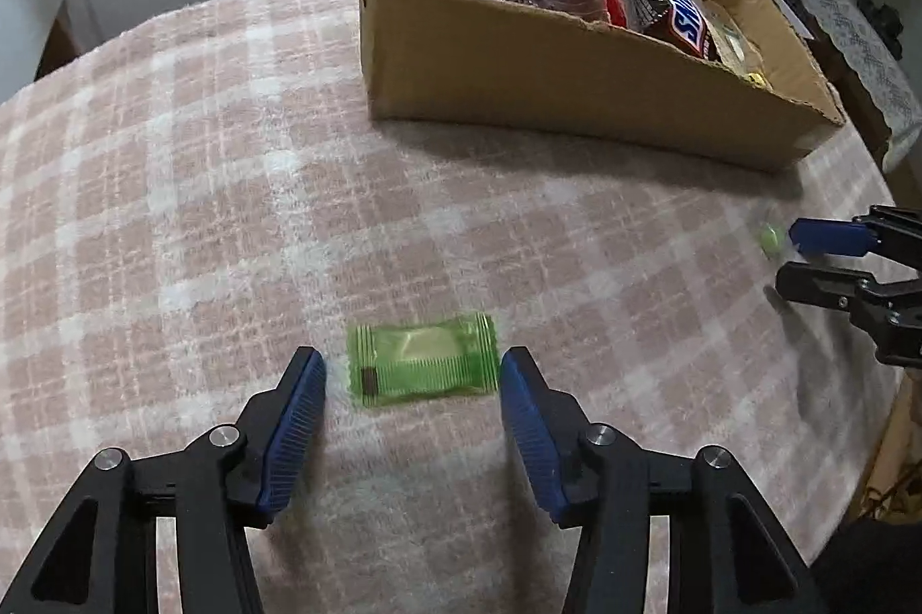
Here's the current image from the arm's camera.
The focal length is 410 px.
So how far away from us is the green packet at (407, 362) in this picture (inches)?
4.8
From end to end, how long is the green packet at (407, 362) (inches)?
1.8
